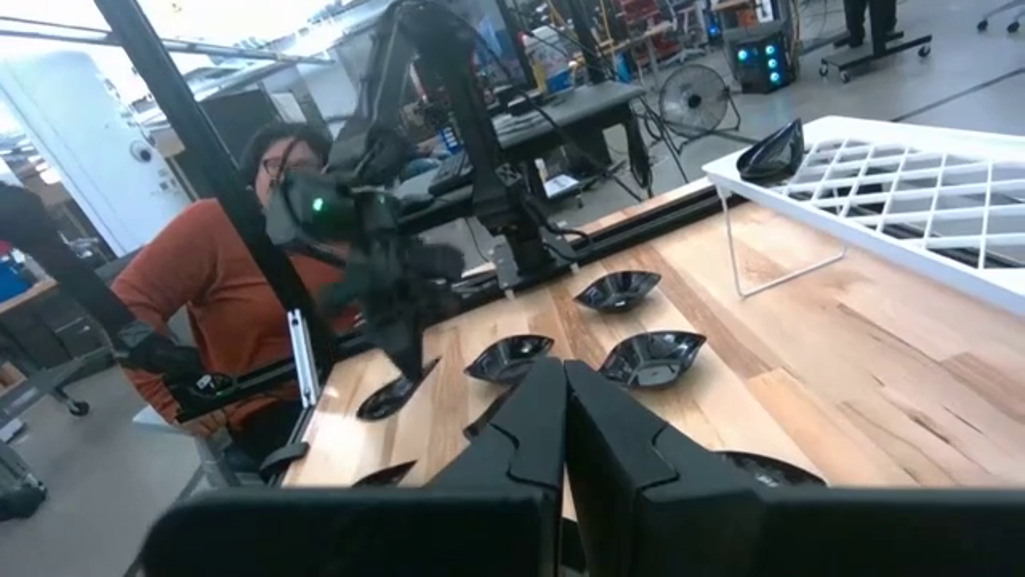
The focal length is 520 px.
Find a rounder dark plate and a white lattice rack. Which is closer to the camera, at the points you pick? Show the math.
Rounder dark plate: pixel (652, 358), depth ≈ 50.7 cm
White lattice rack: pixel (908, 189), depth ≈ 35.1 cm
Comparison: 35.1 < 50.7
Answer: white lattice rack
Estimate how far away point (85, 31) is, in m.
3.17
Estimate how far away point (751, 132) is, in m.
3.30
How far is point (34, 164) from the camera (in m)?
2.99
